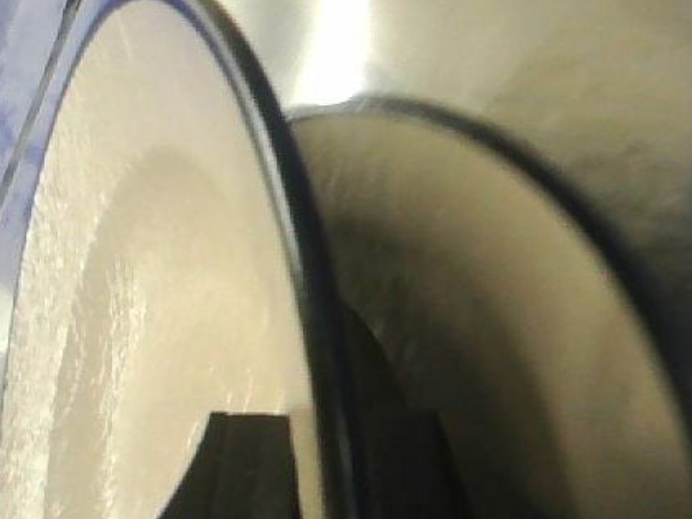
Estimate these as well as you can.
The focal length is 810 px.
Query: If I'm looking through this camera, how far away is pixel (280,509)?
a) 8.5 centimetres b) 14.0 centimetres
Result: a
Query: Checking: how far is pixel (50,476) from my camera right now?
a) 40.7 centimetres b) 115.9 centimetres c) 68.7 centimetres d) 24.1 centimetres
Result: d
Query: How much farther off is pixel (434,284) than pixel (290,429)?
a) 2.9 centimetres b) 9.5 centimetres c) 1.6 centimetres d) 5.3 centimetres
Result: b
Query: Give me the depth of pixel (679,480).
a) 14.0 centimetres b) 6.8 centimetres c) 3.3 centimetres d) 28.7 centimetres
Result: a
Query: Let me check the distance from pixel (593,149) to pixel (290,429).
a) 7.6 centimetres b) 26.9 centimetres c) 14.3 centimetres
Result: c
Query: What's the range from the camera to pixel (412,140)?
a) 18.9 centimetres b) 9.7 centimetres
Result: a
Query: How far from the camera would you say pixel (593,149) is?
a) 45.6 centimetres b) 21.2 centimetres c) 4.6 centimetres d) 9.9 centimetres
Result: b
